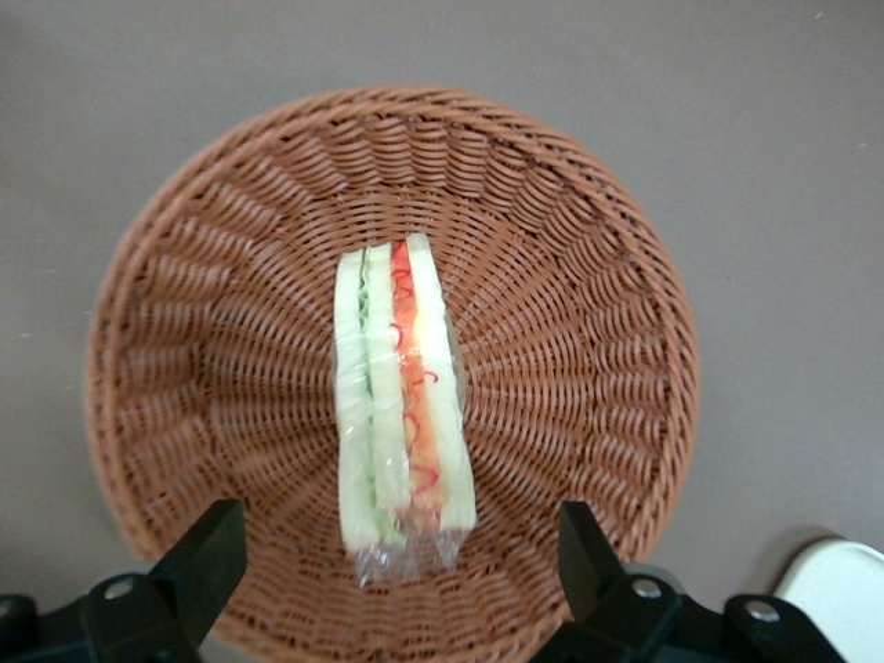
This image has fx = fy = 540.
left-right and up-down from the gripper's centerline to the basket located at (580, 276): 3 inches right and 3 inches up
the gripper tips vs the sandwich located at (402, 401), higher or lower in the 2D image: Lower
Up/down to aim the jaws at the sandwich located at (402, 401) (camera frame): Up
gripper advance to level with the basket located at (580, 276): 6 inches
